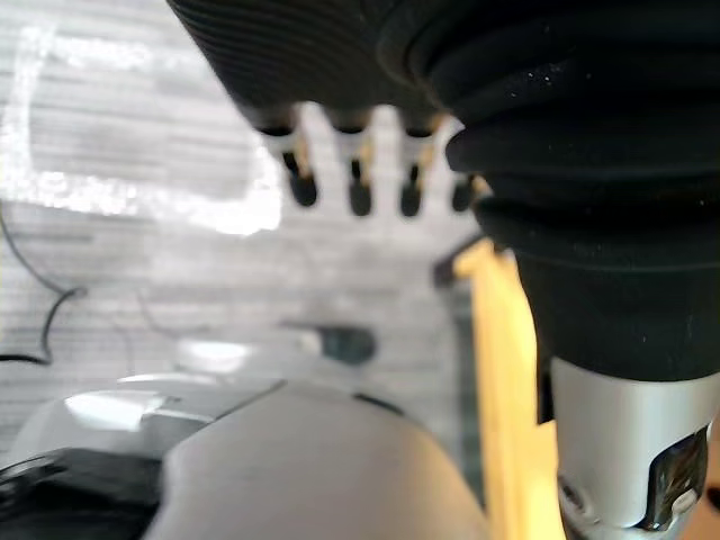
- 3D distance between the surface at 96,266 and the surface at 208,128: 28.4 centimeters.
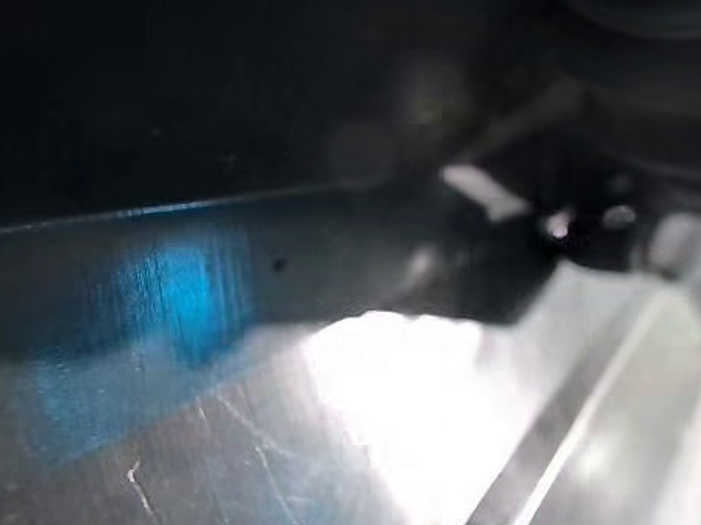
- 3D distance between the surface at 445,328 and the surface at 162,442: 5.5 centimeters.
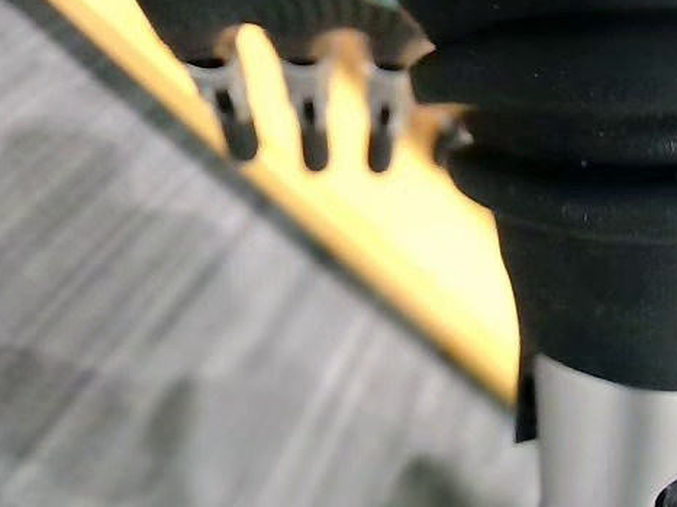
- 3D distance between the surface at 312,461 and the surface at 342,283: 25.2 centimeters.
